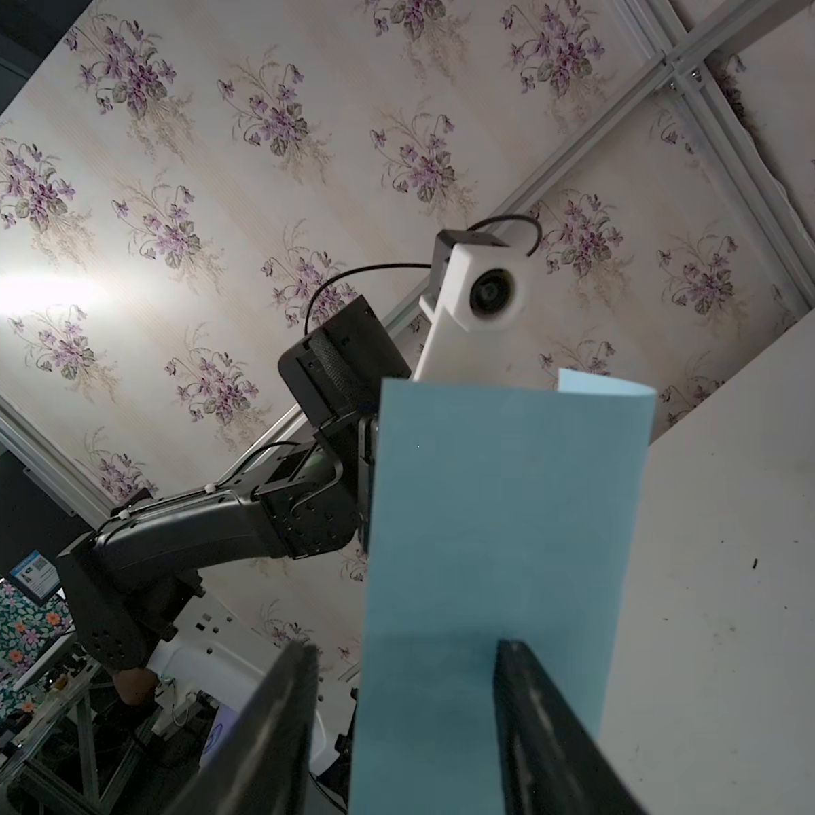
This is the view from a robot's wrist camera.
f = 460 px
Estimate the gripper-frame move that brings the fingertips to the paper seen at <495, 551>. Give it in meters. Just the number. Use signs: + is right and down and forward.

0.018, -0.027, 0.003

